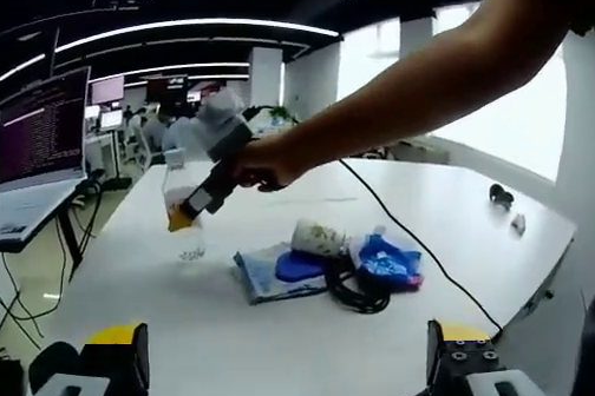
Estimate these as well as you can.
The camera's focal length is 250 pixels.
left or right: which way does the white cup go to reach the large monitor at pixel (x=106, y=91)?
left

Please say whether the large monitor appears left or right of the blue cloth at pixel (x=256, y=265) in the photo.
left

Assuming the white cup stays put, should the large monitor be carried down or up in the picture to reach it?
down

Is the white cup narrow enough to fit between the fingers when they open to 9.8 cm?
yes

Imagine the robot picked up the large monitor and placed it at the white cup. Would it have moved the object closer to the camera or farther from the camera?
closer

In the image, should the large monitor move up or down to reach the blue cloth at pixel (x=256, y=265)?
down

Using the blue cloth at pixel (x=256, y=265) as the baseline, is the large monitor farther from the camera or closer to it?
farther

